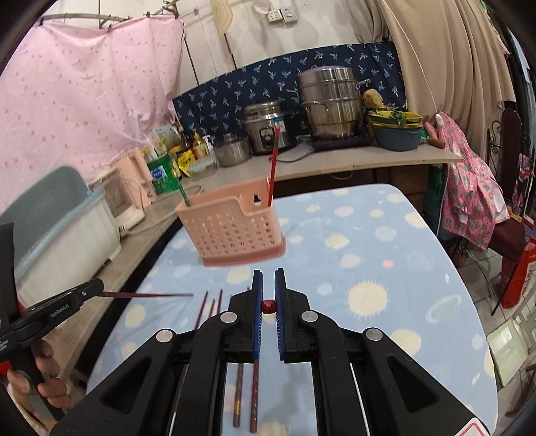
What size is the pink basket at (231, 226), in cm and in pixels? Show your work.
Real size ≈ 15.9 cm
Edge pixels: (220, 188), (240, 264)
Size in the image = sqrt((240 - 220)^2 + (264 - 188)^2) = 79 px
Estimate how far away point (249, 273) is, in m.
0.389
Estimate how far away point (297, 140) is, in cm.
112.6
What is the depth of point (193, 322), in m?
0.320
